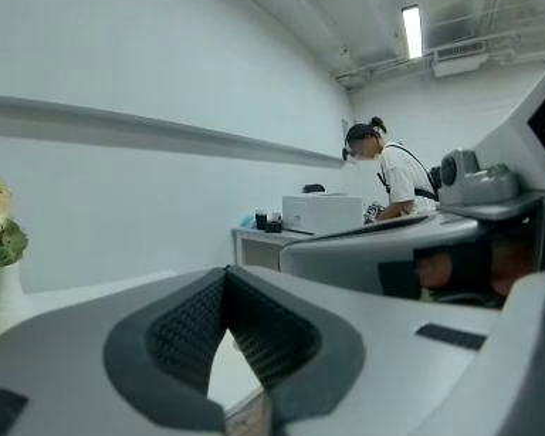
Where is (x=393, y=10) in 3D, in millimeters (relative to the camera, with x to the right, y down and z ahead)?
(1908, -2669, 1999)

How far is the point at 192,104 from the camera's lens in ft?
3.762

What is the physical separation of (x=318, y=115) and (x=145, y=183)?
253.1 centimetres

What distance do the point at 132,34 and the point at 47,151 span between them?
2.652ft

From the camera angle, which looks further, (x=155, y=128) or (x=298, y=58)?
(x=298, y=58)

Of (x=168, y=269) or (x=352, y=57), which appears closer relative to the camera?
(x=168, y=269)

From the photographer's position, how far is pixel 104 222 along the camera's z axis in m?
0.931

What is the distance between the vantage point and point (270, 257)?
2.220 metres

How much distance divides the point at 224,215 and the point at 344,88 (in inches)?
159.00

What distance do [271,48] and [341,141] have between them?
7.169 ft

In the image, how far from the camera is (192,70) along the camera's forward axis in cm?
110.5

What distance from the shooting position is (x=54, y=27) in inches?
15.68

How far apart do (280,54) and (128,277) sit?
256.2 cm

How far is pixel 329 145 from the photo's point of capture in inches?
124.21

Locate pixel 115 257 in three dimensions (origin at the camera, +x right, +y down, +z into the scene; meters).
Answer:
(-0.838, 0.266, 1.008)

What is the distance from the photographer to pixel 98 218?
90.2 cm

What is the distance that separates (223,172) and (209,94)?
1.997ft

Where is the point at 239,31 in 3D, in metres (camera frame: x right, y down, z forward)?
(-0.228, -1.635, 1.426)

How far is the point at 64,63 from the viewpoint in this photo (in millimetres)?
507

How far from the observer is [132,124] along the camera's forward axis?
0.962 m

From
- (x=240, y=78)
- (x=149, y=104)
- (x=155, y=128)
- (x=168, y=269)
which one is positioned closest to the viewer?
(x=149, y=104)

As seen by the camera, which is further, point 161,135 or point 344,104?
point 344,104

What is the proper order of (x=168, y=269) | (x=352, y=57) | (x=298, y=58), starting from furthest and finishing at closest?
1. (x=352, y=57)
2. (x=298, y=58)
3. (x=168, y=269)
